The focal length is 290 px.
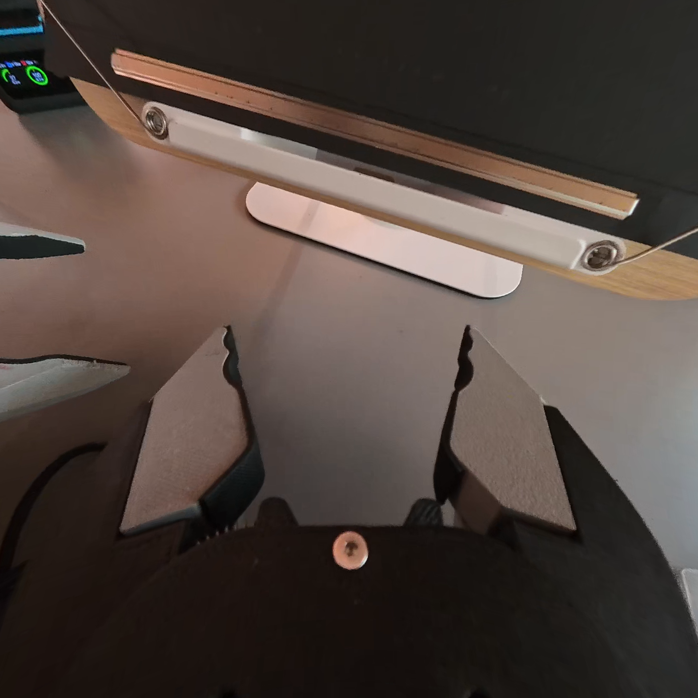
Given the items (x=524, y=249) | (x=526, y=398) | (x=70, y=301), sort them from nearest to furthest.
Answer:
(x=526, y=398) → (x=524, y=249) → (x=70, y=301)

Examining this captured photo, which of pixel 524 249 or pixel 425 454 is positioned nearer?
pixel 524 249

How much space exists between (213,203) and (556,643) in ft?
0.960

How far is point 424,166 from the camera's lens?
0.113 meters

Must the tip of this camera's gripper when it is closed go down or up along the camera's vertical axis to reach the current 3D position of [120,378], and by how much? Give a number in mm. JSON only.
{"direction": "down", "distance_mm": 31}

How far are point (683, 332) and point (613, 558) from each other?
0.839 feet

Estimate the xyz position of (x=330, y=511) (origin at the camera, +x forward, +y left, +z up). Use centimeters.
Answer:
(14.6, 0.9, -8.1)

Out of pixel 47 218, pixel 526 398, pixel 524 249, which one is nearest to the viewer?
pixel 526 398

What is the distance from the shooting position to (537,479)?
0.066 metres

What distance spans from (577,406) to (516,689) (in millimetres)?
187

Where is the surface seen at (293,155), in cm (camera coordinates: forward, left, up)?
(11.9, 2.3, 7.9)

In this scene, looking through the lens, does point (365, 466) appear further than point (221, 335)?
Yes

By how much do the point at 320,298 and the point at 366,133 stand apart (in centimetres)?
10.7

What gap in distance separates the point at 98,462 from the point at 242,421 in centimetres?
3.2

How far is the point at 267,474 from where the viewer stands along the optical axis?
0.152 meters

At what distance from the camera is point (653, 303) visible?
22.2cm

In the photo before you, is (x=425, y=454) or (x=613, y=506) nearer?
(x=613, y=506)

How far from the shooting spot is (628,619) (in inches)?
1.79

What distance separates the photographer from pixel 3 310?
0.184 meters

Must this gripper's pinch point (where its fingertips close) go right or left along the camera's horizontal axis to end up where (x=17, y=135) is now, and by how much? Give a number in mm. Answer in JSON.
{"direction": "left", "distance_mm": 297}

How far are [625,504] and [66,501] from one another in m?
0.213

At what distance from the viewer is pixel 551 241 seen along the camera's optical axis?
11.1cm

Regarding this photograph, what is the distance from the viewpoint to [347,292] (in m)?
0.209

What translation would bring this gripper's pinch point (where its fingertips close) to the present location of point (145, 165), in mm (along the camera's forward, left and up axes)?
(103, 178, 146)

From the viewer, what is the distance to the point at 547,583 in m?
0.046

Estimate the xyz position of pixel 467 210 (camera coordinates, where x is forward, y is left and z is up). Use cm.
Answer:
(11.5, -4.6, 5.4)

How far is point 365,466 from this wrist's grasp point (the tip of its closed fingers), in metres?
0.078
